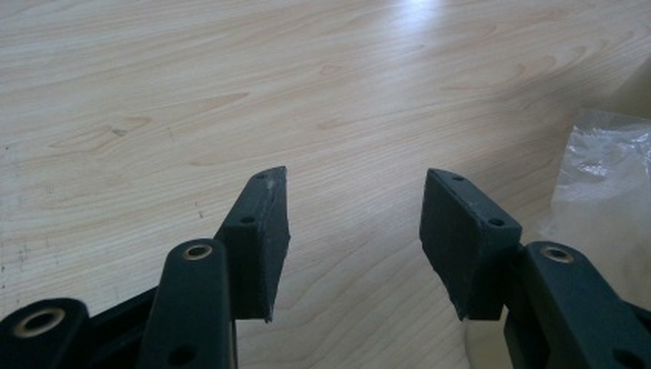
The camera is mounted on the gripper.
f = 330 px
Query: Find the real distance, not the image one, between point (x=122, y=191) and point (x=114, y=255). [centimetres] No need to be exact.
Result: About 4 centimetres
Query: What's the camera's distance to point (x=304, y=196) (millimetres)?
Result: About 211 millimetres
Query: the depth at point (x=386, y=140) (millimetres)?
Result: About 244 millimetres
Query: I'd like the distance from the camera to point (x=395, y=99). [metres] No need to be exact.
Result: About 0.27 metres
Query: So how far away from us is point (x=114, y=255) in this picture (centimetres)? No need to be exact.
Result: About 18 centimetres
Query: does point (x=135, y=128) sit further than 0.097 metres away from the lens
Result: Yes
